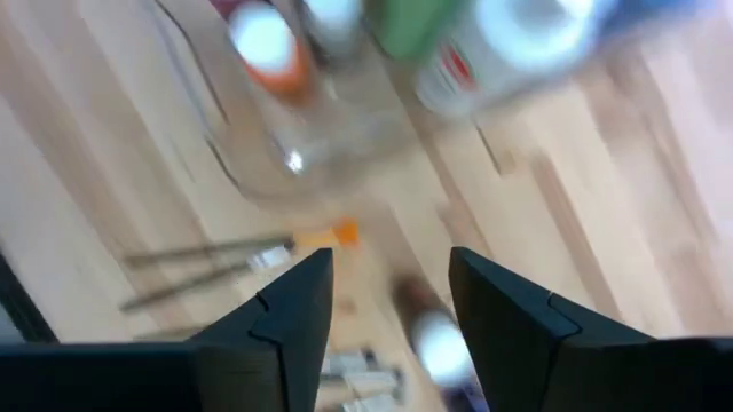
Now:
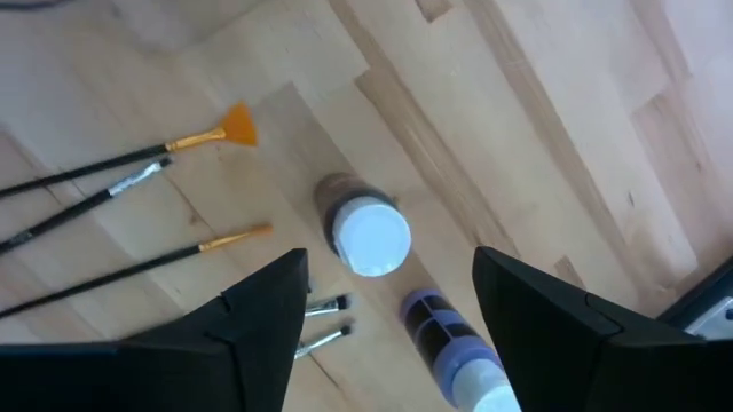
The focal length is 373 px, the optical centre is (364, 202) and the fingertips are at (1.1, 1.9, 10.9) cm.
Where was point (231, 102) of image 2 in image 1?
[343, 213]
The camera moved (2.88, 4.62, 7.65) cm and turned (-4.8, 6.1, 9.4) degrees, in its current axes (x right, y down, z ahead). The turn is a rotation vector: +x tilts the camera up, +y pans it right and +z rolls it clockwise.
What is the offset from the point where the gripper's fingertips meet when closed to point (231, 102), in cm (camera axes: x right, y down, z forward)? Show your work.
In image 1: (343, 213)
Lens distortion: small
With the camera's turn undone = (343, 213) rotated by (4.8, -6.1, -9.4) degrees = (302, 188)
Shift in y = 188 - 102 = 86 px
Pixels from centre = 188 - 202 = -14 px
Depth = (focal length × move down - pixels from centre × move ahead) / shift = (373 × 4.62 - (-14) × 7.65) / 86 = (1723.26 - (-107.1)) / 86 = 1830.36 / 86 = 21.3 cm
Right of the camera = (x - centre x) × depth / focal length = (231 - 364) × 21.3 / 373 = -7.6 cm
Down from the camera = (y - centre y) × depth / focal length = (102 - 202) × 21.3 / 373 = -5.7 cm
From the fingertips = (right, down, depth) - fingertips = (-7.6, -5.7, 21.3) - (1.1, 1.9, 10.9) = (-8.7, -7.6, 10.4) cm
Would closing now pinch that exact spot? no
